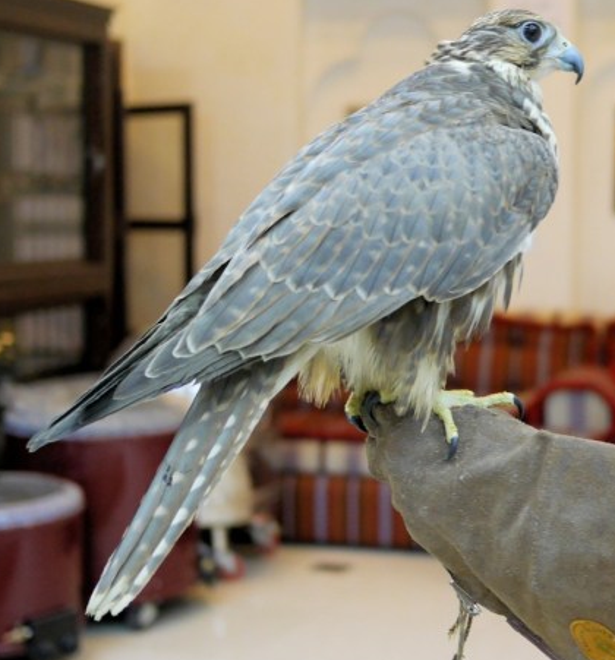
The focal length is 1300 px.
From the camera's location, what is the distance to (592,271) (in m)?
5.58

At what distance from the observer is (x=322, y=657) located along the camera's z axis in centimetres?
393

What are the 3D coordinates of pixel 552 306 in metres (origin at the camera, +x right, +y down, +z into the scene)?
(1.05, -0.10, 5.51)

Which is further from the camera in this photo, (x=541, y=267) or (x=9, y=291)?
(x=541, y=267)

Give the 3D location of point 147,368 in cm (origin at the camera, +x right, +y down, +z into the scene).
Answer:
(-20, 5, 162)

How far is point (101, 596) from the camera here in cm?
139

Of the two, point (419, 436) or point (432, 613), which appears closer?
point (419, 436)

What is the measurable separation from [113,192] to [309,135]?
96 centimetres

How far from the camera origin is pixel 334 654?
3.96 meters

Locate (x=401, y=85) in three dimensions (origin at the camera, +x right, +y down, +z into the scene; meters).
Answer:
(0.14, -0.37, 1.95)

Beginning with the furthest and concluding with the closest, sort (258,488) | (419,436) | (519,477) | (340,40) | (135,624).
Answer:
(340,40), (258,488), (135,624), (419,436), (519,477)

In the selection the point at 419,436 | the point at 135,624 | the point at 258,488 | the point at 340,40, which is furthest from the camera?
the point at 340,40

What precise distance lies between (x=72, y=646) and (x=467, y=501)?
2.64 meters

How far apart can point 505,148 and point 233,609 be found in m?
2.91

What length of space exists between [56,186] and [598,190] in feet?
7.49

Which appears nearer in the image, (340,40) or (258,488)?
(258,488)

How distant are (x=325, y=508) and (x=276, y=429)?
1.23 feet

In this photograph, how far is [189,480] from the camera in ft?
4.94

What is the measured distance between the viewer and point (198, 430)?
1.56 meters

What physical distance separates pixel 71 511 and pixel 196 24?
292 cm

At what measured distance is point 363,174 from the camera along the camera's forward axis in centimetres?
179

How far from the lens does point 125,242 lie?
19.2 ft

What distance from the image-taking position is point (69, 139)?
5.04 metres
